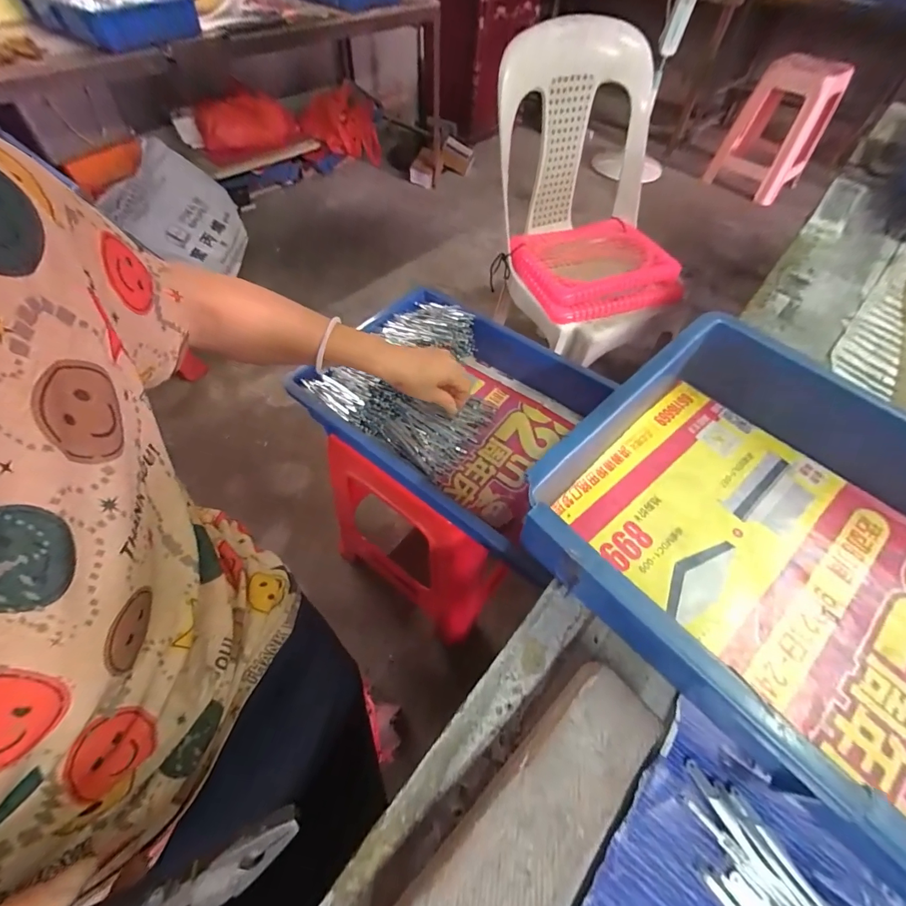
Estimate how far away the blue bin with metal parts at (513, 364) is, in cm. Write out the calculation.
Opposite edges: (286, 382), (613, 390)
True size ≈ 45.3 cm
Size in pixels = sqrt((613 - 286)^2 + (390 - 382)^2) = 327 px
Focal length ≈ 410 px
Depth = focal length * true size / size in pixels = 410 * 45.3 / 327 = 56.8 cm
